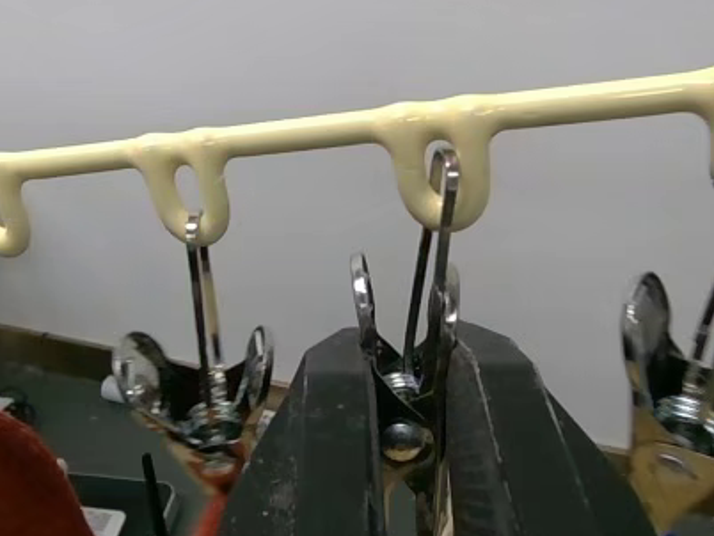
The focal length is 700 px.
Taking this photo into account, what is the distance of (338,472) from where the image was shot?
6.7cm

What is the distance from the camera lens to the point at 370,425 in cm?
7.4

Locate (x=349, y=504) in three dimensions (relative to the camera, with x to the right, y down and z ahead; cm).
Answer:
(-0.1, 2.2, 6.4)

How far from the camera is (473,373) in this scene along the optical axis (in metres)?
0.083

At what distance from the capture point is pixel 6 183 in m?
0.152

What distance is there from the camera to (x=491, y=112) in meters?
0.118

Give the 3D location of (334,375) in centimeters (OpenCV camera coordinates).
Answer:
(-0.3, 1.3, 8.3)

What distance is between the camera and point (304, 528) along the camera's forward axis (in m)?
0.062

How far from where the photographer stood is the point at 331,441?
7.1 cm

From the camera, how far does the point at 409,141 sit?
12.2 cm

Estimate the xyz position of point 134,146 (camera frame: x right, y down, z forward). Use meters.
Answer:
(-0.047, -0.025, 0.146)

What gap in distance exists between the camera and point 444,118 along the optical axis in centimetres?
11.8
